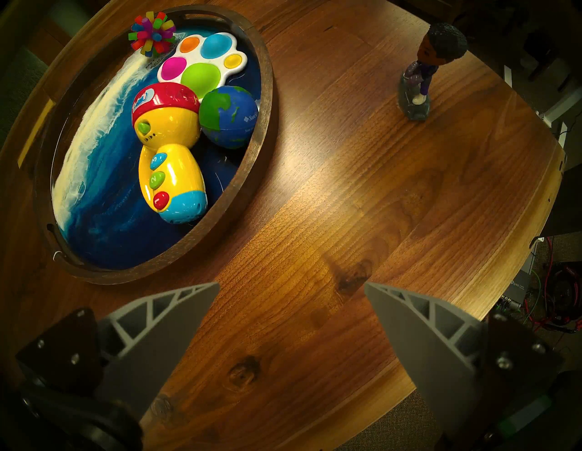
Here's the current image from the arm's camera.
<question>What's the range from the camera to the figurine seen at column 421, row 73?</question>
<answer>8 inches.</answer>
<question>distance the figurine seen at column 421, row 73 and the tray seen at column 262, row 104</question>
<answer>7 inches.</answer>
<question>Could you tell me how far apart the spot at column 197, row 437 and the worktop seen at column 362, row 176 really are?</question>
<answer>16 inches.</answer>
<question>Is the spot at column 136, row 355 farther from the camera than the spot at column 185, row 151, or is it the other way around?</question>
<answer>The spot at column 185, row 151.</answer>
<question>What depth does the camera see the worktop seen at column 362, row 176 at?</question>
<answer>10 inches.</answer>
